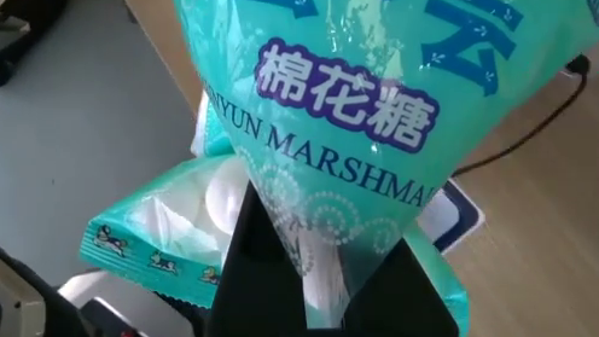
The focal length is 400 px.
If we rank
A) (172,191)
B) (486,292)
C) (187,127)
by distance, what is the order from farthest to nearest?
1. (187,127)
2. (486,292)
3. (172,191)

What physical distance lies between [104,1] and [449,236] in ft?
4.67

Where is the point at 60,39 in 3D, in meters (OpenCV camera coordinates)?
(-0.848, -0.461, 1.318)

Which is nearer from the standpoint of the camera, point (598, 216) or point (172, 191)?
point (172, 191)

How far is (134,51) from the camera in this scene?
1280mm

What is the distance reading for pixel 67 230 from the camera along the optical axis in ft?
4.01

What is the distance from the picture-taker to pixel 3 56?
4.117ft

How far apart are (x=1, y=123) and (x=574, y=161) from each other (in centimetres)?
159.6

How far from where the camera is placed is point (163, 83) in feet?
4.11

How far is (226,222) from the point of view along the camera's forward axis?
0.10 metres

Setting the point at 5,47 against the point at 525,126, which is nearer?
the point at 525,126

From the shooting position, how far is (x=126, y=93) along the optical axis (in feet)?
4.14

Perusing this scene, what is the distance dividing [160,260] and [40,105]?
1.48 meters

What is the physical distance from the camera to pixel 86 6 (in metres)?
1.33

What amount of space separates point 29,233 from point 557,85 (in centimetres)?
143.5

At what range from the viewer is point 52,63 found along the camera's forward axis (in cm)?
131.1

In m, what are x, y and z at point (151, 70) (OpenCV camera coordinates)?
(-0.491, -0.325, 1.262)
